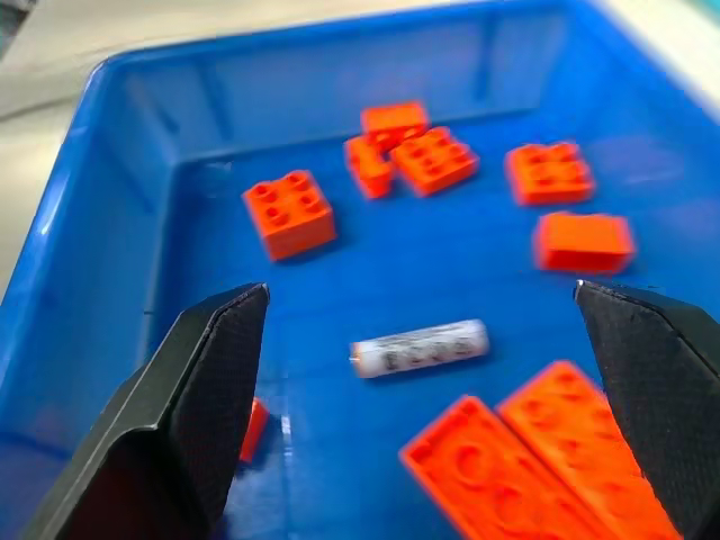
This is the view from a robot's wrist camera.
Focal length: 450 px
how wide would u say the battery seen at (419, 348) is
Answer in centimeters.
Looks like 1.4cm.
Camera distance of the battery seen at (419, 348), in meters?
0.164m or so.
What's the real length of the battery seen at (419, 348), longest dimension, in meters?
It comes to about 0.052m.
